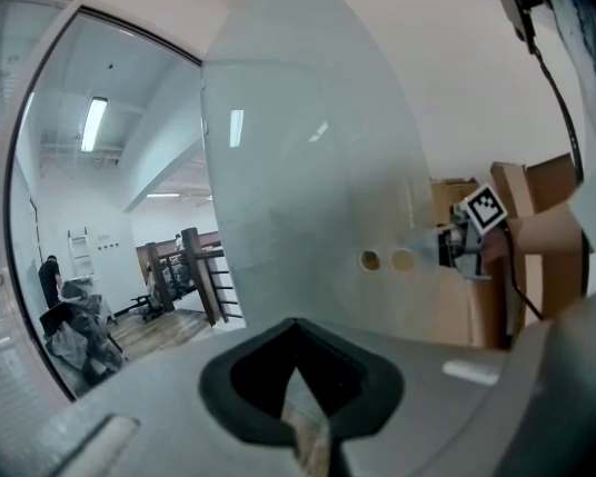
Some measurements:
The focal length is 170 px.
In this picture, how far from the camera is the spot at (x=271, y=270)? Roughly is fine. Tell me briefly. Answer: Estimated at 0.58 m.
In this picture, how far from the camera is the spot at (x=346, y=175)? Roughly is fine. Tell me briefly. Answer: Estimated at 0.32 m.
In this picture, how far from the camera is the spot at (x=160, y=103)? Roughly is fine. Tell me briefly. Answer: Estimated at 1.41 m.
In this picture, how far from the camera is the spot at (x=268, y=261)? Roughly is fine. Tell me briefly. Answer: Estimated at 0.58 m.
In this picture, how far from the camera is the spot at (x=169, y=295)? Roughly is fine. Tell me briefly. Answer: Estimated at 2.17 m.
